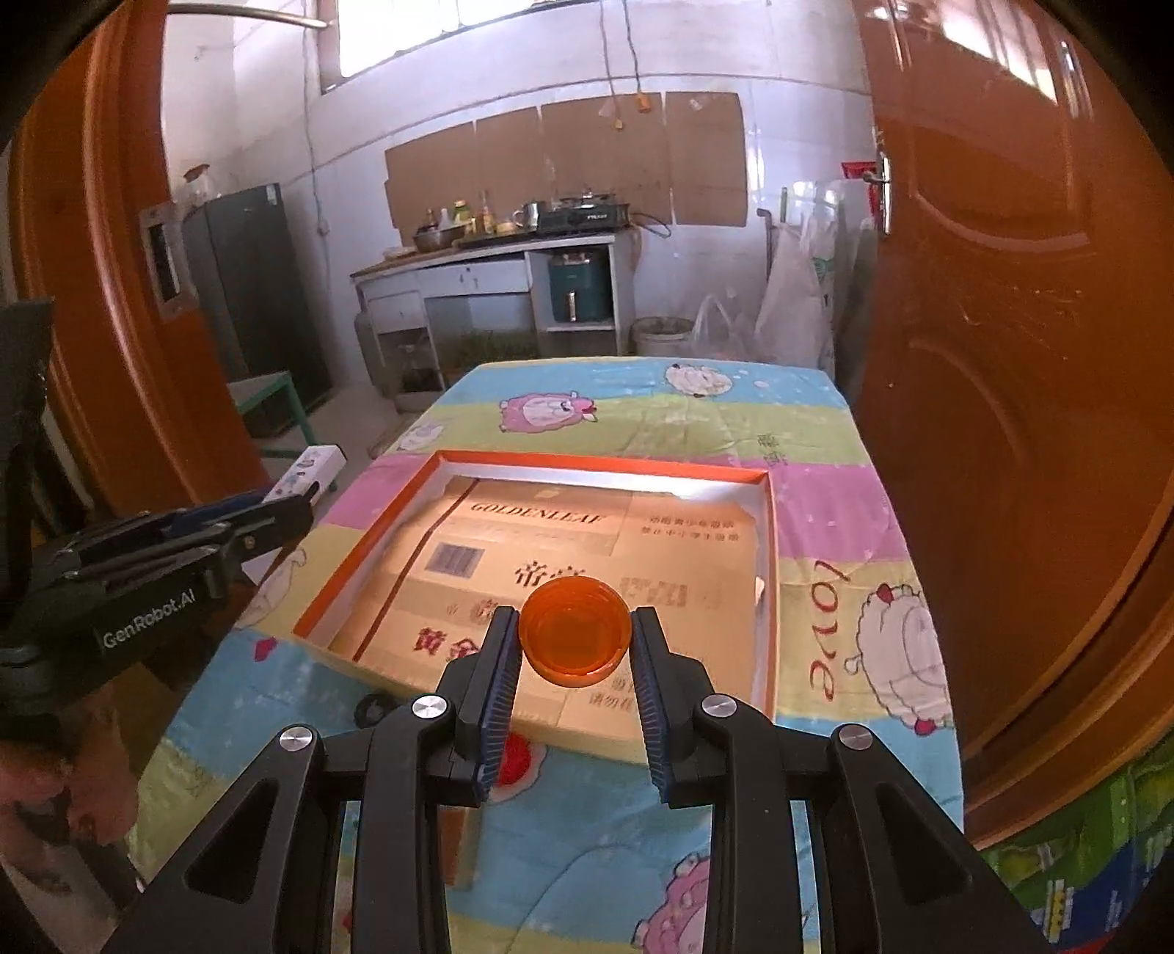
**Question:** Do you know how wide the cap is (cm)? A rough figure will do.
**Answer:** 3 centimetres.

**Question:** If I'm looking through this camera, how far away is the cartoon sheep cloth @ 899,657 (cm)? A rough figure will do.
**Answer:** 22 centimetres.

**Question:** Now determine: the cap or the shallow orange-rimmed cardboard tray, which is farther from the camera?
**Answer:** The shallow orange-rimmed cardboard tray.

